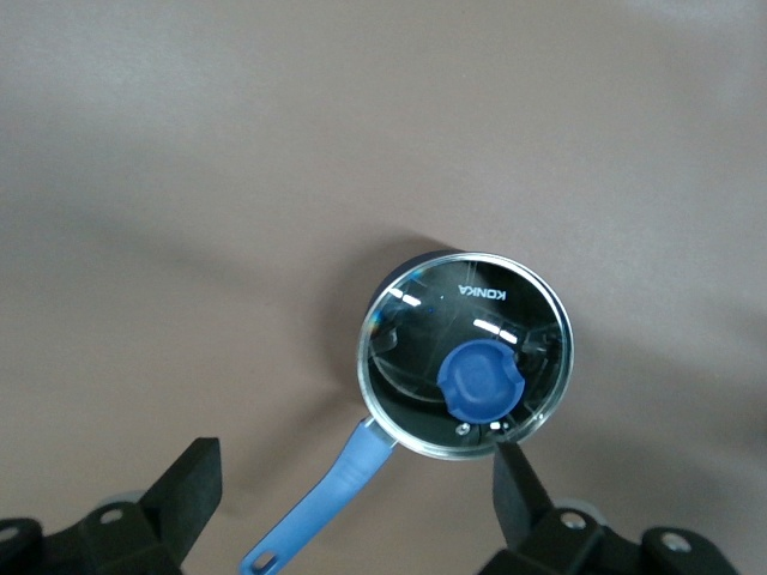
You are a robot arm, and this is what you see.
I'm about to grab the lid @ (464,352). How wide is it? No need to be exact. Say it as you would aloud.
=> One hundred sixty-seven millimetres
distance camera the lid @ (464,352)
No need to be exact. Say it as you would aloud.
=> Three hundred fifteen millimetres
